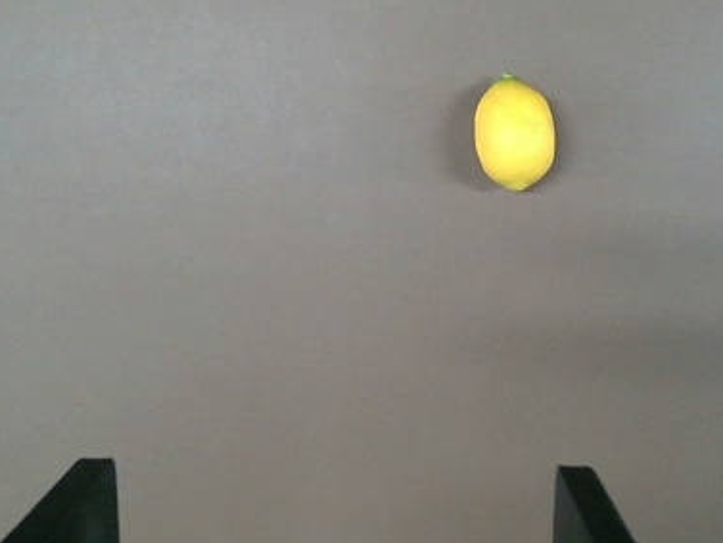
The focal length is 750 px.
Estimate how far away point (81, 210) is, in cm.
65.1
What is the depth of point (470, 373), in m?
0.65
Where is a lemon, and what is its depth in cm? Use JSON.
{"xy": [516, 135], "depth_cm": 57.3}
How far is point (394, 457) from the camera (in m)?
0.66
